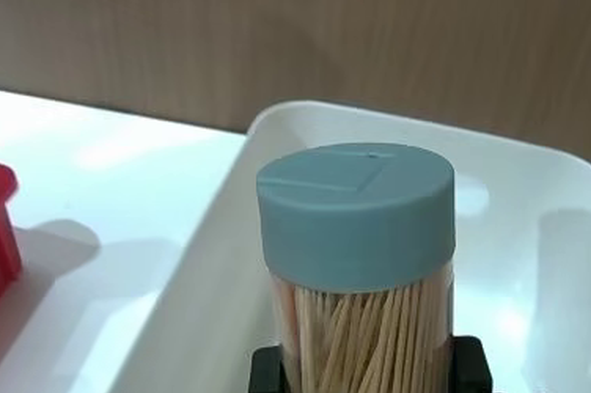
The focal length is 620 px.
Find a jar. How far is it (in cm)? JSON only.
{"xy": [354, 217], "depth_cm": 11.9}
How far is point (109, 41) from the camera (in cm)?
47.0
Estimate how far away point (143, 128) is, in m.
0.498
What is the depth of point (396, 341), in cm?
13.0
